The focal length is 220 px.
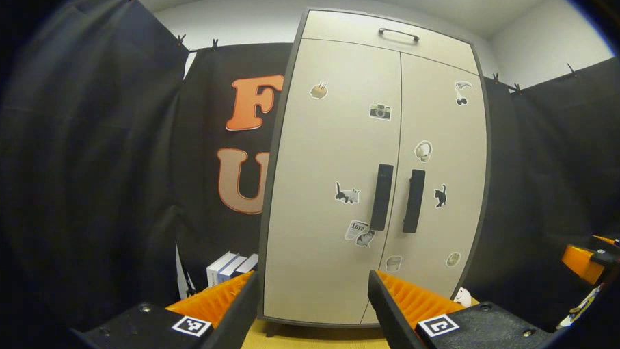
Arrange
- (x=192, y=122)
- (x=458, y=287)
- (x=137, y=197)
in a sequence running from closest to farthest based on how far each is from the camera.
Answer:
1. (x=458, y=287)
2. (x=137, y=197)
3. (x=192, y=122)

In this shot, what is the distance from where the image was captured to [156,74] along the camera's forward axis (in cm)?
77.5

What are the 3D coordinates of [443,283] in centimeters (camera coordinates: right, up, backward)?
(34.9, -33.0, -43.0)

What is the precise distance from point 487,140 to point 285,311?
28.43 inches

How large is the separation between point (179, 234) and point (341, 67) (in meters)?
1.133

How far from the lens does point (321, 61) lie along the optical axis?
1.510 feet

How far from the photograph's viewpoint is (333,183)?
17.74 inches

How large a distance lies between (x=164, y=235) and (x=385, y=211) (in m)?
1.047

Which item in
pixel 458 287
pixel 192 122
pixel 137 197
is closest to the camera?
pixel 458 287

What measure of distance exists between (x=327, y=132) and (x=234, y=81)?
32.61 inches

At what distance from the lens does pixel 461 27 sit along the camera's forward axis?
112.9cm

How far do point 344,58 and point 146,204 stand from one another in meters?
1.048

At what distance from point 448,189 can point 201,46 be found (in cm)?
147.9

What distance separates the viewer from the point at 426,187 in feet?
1.444

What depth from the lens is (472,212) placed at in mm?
429

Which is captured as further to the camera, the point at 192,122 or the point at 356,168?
the point at 192,122

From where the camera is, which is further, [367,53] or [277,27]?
[277,27]

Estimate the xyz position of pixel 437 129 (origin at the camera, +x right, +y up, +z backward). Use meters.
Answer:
(0.300, 0.119, -0.445)

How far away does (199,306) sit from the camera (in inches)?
3.44

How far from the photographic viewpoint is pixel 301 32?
1.532 ft

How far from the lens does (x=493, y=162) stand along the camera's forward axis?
2.586 ft

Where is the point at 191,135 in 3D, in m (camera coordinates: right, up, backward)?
(-0.609, 0.224, -0.985)

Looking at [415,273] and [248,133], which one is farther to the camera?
[248,133]
